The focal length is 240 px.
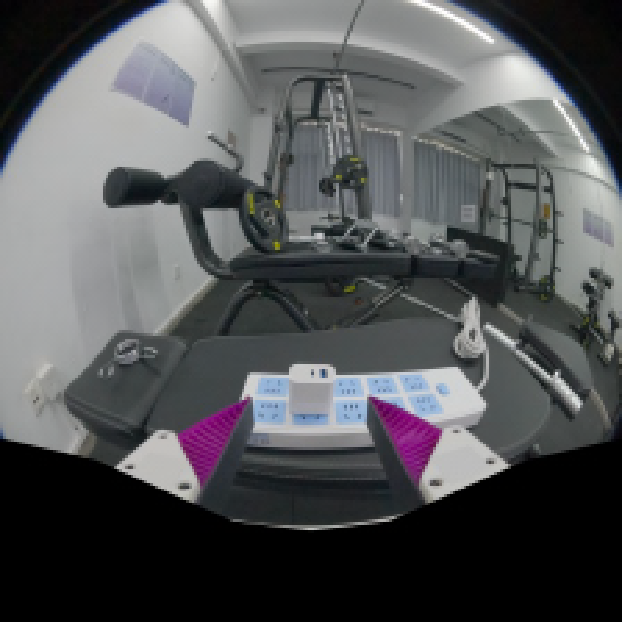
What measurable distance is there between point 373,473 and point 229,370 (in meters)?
0.249

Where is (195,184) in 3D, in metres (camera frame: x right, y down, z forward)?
(-0.304, -0.330, 0.524)

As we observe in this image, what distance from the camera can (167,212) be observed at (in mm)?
1284

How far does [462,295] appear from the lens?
2301 mm

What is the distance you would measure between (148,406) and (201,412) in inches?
3.38

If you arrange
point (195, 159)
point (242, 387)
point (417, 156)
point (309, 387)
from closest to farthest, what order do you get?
point (309, 387)
point (242, 387)
point (195, 159)
point (417, 156)

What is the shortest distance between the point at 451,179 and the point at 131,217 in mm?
5543

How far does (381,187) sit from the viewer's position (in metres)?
4.155

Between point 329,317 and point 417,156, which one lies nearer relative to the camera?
point 329,317

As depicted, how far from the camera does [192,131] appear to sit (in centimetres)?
130.7

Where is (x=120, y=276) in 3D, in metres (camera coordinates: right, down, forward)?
(-0.915, -0.162, 0.885)

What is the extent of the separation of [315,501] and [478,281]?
269.4cm

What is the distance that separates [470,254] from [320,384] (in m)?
1.021

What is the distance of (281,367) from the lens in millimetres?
355

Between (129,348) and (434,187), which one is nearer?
(129,348)

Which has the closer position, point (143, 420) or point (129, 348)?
point (143, 420)

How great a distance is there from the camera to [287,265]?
782mm

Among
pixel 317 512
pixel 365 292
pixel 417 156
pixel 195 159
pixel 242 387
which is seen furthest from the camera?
pixel 417 156

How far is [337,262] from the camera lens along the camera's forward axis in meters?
0.797

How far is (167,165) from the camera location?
44.42 inches

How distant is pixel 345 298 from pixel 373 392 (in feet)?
6.116

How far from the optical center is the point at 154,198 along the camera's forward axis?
2.269 ft

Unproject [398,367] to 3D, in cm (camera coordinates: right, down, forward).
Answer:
(13.4, 8.9, 35.1)
